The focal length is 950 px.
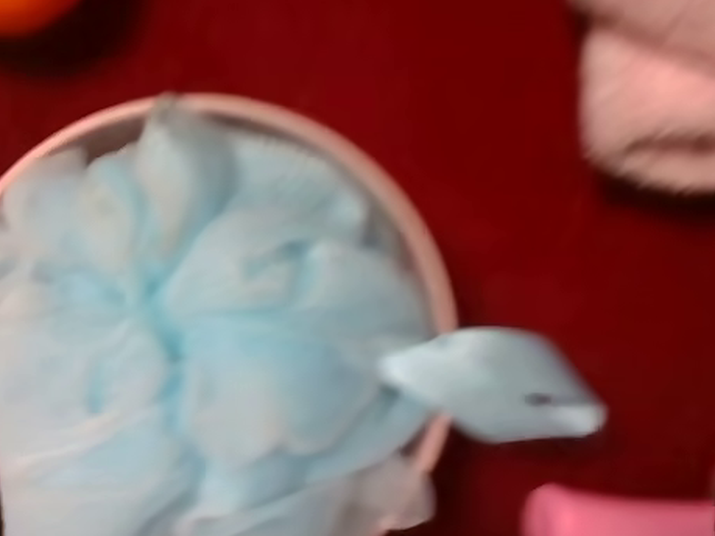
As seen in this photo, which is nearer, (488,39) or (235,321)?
(235,321)

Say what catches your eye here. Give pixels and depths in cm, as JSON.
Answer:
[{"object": "pouf", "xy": [184, 373], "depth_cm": 23.9}, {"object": "bowl", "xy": [427, 264], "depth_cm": 27.8}]

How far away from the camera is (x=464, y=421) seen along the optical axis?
0.272m

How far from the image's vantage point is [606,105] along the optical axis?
29.4 cm

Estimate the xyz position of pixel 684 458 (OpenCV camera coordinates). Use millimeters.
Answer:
(119, 69, 354)

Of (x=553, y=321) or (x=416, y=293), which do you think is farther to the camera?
(x=553, y=321)

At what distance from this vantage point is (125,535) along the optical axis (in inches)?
9.35

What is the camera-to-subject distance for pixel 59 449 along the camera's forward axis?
0.772ft

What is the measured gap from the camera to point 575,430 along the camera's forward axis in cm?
28.2

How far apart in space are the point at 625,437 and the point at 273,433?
0.165 metres

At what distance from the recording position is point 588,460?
35.3 cm

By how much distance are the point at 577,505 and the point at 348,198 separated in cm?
12.3

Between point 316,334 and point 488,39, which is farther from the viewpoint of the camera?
point 488,39

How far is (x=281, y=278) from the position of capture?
24.5cm

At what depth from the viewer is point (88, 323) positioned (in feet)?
0.787

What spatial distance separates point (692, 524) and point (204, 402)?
0.172 m

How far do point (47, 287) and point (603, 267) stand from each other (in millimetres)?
193

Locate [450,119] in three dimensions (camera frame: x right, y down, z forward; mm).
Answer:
(32, -52, 329)
